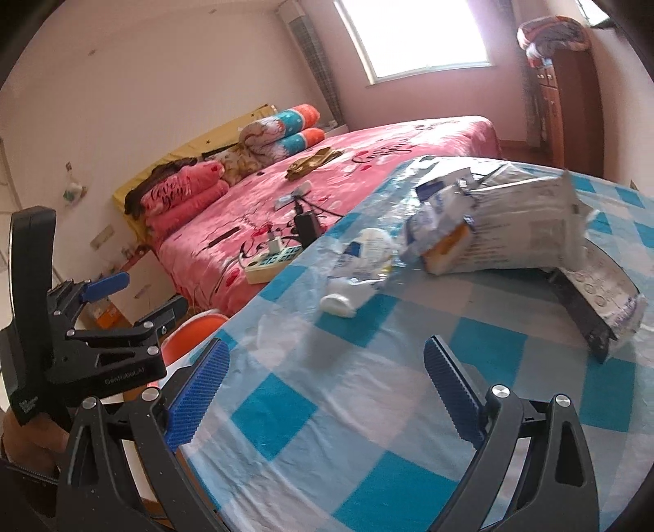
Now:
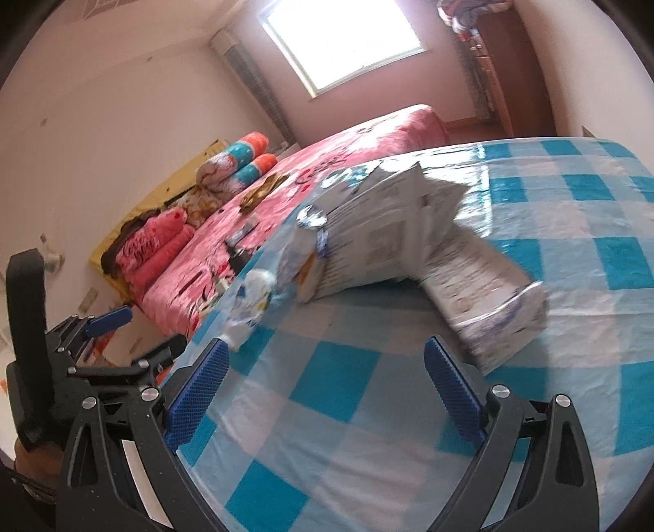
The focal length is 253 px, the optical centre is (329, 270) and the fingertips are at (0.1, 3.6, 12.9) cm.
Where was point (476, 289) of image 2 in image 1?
[605, 291]
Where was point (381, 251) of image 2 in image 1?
[544, 241]
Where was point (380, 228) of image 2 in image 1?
[543, 220]
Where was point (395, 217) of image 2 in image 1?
[555, 214]
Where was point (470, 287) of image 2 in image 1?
[601, 289]
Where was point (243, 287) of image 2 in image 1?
[357, 244]
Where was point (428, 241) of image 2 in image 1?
[582, 242]
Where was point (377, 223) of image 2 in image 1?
[538, 215]
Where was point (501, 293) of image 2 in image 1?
[622, 297]
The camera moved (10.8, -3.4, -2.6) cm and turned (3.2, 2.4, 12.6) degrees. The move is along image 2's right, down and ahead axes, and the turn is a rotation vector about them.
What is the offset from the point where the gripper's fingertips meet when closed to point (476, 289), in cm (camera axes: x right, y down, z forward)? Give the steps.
In image 1: (605, 291)
Lens distortion: too large to triangulate
Estimated depth ≈ 12.9 cm
Right of the camera ≈ 8.6 cm
Down from the camera ≈ 1.1 cm
Offset = (right, down, depth) − fingertips = (8.6, 1.1, 12.9) − (0.1, 3.6, 12.9) = (8.5, -2.5, 0.0) cm
Is that point where the fingertips would close? no
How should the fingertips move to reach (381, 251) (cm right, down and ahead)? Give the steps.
In image 1: (544, 241)
Lens distortion: too large to triangulate
Estimated depth ≈ 16.6 cm
Right of the camera = (x − centre x) × depth ÷ focal length = (381 − 329) × 16.6 ÷ 253 = 3.4 cm
Down from the camera = (y − centre y) × depth ÷ focal length = (251 − 270) × 16.6 ÷ 253 = -1.2 cm
Offset = (right, down, depth) − fingertips = (3.4, -1.2, 16.6) − (0.1, 3.6, 12.9) = (3.3, -4.8, 3.7) cm
Is that point where the fingertips would close? no
